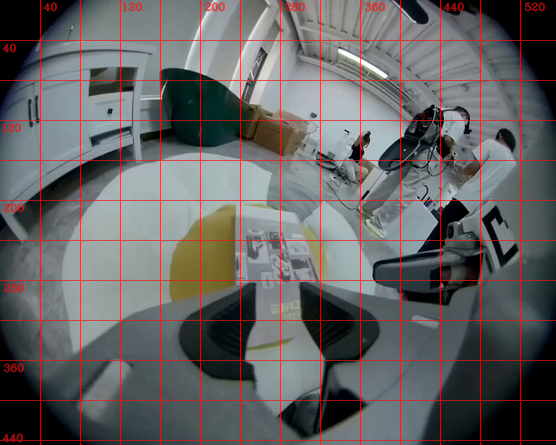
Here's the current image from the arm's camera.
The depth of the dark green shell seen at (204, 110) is 31.7 in.
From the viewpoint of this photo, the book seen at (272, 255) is 9.5 in away.
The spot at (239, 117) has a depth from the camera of 51.6 in.
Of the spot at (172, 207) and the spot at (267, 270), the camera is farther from the spot at (172, 207).
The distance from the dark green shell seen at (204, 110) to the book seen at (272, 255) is 51.3 in.
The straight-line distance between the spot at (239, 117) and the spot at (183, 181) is 59.2 in.
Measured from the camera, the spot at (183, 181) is 14.1 in away.
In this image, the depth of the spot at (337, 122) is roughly 123.4 in.
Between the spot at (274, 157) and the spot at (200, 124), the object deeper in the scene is the spot at (274, 157).
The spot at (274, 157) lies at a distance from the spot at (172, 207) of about 65.1 in.
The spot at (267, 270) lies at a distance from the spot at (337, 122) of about 181.8 in.
